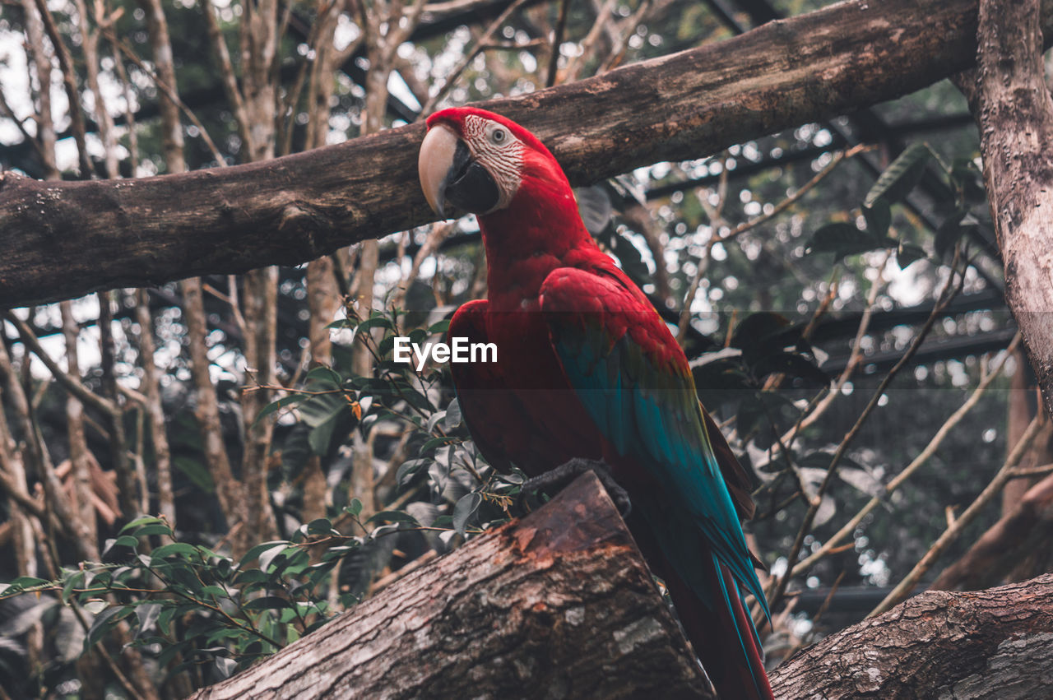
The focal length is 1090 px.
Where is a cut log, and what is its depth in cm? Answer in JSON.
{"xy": [500, 625], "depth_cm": 89.6}
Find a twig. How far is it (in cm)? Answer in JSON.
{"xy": [864, 420], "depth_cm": 143.1}
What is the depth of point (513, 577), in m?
0.908
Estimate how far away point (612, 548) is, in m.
0.909
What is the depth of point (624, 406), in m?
1.087
